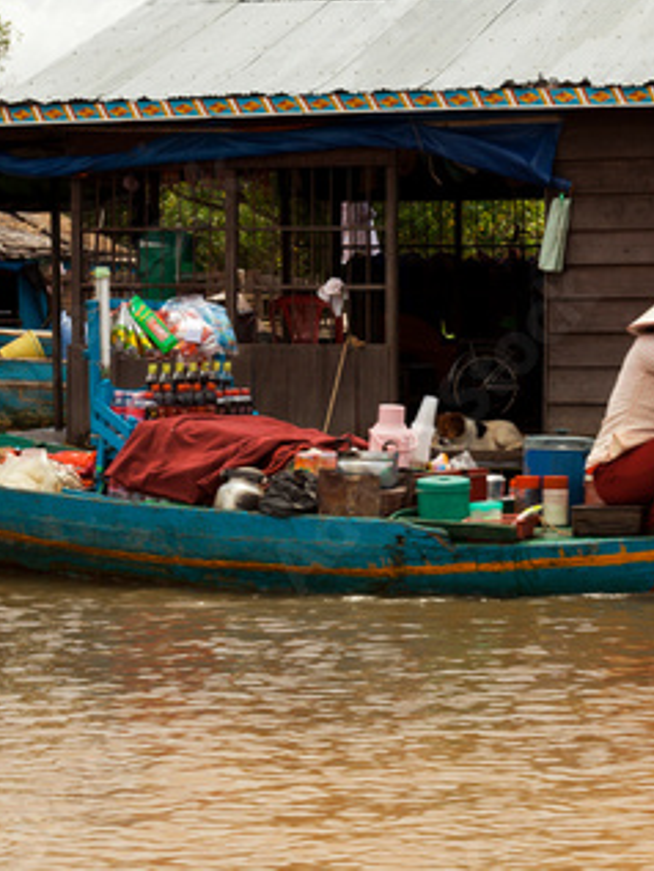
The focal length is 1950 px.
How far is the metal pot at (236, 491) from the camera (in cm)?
1053.9
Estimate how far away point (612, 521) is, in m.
9.89
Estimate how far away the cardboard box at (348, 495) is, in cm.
1023.4
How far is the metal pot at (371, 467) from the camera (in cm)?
1032.8
